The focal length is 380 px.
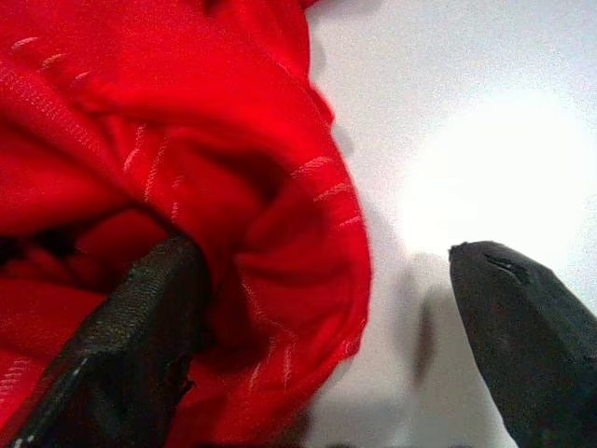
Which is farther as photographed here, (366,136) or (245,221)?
(366,136)

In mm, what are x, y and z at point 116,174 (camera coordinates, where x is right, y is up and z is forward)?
(-41, 11, 82)

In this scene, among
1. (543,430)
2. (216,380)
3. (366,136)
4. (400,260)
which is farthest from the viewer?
(366,136)

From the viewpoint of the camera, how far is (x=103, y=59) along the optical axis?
8.2 cm

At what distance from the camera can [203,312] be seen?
95mm

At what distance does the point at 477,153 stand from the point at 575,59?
7.4cm

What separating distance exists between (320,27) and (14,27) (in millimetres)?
134

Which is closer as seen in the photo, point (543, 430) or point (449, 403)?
point (543, 430)

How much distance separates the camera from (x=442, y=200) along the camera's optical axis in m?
0.125

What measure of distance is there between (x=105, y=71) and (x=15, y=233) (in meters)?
0.043

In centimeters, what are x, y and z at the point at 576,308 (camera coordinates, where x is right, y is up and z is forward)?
(4.8, -1.5, 6.6)

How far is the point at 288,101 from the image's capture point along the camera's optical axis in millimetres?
81

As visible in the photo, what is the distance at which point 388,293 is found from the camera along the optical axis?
0.110m

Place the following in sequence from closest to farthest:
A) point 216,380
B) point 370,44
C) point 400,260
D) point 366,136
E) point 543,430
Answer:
point 543,430 < point 216,380 < point 400,260 < point 366,136 < point 370,44

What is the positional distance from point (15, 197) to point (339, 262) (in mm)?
73

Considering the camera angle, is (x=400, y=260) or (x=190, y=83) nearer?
(x=190, y=83)

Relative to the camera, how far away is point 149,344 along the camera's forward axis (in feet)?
0.212

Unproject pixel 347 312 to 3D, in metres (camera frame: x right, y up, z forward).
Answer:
(0.010, -0.020, 0.083)

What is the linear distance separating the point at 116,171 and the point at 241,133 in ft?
0.095

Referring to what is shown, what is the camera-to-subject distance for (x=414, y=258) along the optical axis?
115 mm

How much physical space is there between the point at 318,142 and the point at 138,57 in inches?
1.79

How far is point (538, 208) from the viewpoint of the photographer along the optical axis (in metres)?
0.121

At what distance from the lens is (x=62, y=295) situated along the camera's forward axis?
0.089 meters
